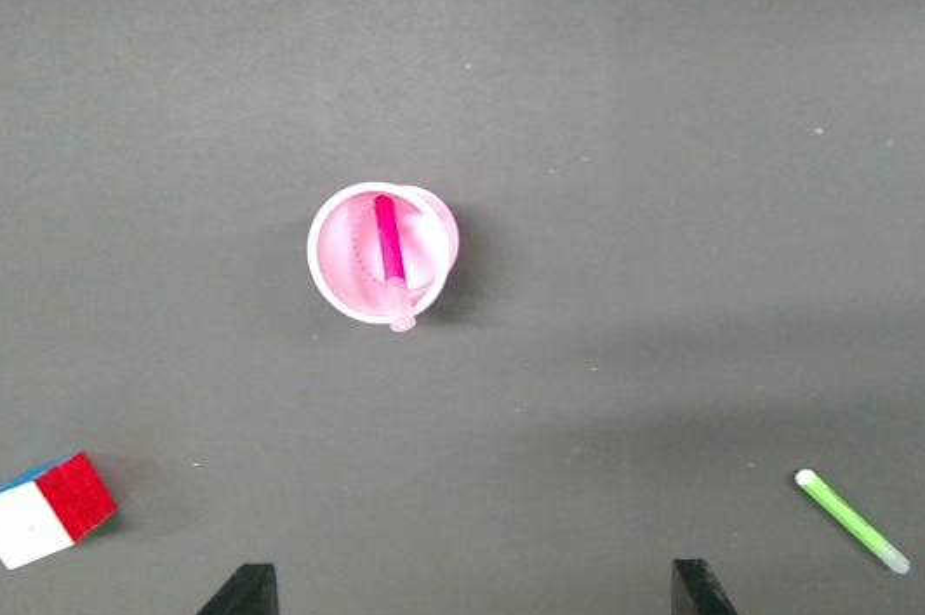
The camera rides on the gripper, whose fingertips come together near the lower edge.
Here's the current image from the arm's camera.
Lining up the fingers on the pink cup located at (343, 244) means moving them 11.9 centimetres to the left and 11.1 centimetres up.
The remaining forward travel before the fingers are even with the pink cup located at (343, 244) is 33.5 centimetres.
